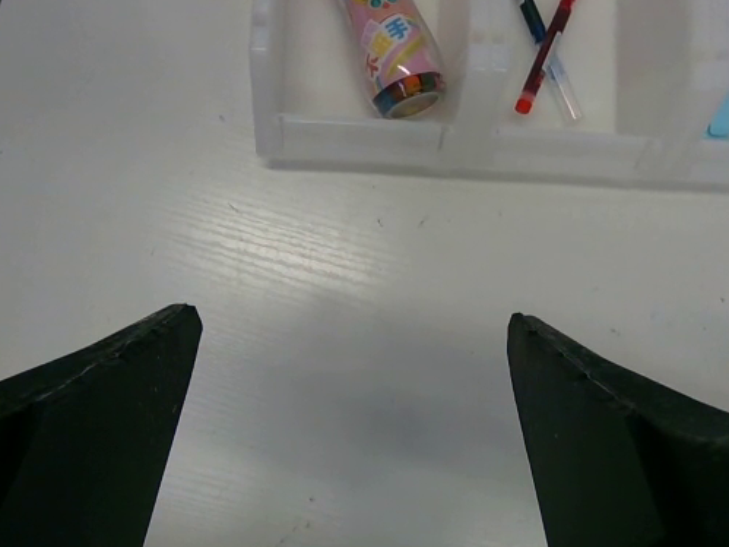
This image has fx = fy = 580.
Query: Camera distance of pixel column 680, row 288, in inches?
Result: 14.5 inches.
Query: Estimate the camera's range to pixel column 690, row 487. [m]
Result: 0.065 metres.
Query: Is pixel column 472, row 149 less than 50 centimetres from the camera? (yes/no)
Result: Yes.
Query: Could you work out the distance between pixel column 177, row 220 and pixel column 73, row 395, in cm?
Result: 27.3 centimetres.
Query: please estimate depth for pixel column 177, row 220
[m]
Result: 0.350 metres.
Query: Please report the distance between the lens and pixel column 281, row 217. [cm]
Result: 35.4 centimetres.
